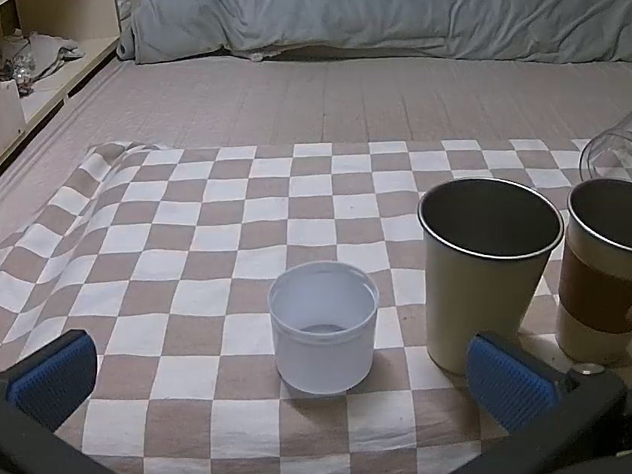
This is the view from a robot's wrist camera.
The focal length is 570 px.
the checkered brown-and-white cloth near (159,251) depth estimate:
46.1 cm.
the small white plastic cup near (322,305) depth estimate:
35.9 cm.
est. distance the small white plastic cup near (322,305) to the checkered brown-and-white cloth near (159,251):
16.4 cm.
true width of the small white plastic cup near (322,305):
5.8 cm.
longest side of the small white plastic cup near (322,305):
8.4 cm.
